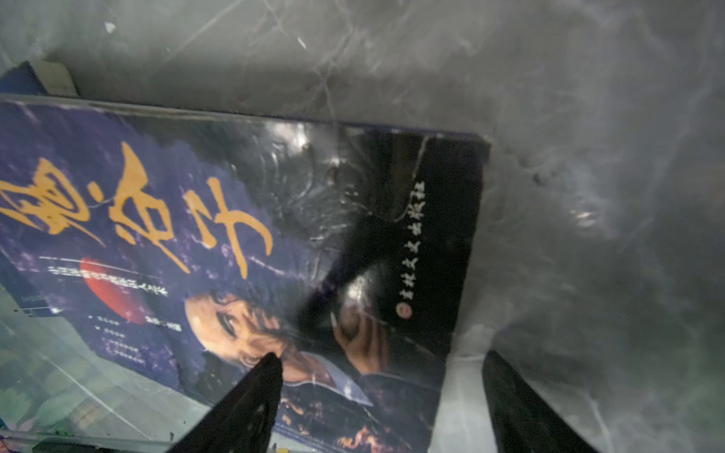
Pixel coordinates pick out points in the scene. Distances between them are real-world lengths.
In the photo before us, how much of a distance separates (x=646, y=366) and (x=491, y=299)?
0.049m

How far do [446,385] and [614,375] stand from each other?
0.058 metres

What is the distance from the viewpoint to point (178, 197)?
9.1cm

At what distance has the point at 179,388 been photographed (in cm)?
14.5

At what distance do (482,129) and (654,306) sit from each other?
7.1 cm

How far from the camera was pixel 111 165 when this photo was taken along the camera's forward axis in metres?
0.089

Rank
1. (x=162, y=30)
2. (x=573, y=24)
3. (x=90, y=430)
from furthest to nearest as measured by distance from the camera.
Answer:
(x=90, y=430)
(x=162, y=30)
(x=573, y=24)

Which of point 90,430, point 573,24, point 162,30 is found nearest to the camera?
point 573,24

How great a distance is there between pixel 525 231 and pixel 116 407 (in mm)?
367

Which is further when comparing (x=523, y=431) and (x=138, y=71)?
(x=138, y=71)

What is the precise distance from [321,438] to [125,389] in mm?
213

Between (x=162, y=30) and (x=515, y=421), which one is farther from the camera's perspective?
(x=162, y=30)

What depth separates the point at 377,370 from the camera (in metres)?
0.097

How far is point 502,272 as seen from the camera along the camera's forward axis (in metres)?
0.088

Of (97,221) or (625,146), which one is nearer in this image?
(625,146)

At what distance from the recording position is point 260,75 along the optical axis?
9.5cm

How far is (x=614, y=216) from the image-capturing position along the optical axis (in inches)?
2.85

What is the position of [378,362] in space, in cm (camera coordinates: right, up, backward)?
(0.0, -5.0, -9.5)

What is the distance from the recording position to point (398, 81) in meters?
0.081

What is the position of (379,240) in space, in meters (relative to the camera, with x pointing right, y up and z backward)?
(0.000, -0.006, -0.080)

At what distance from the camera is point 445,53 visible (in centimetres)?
7.4

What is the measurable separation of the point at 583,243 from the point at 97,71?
0.697 feet

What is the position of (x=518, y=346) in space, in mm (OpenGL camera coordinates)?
(51, -44, -93)
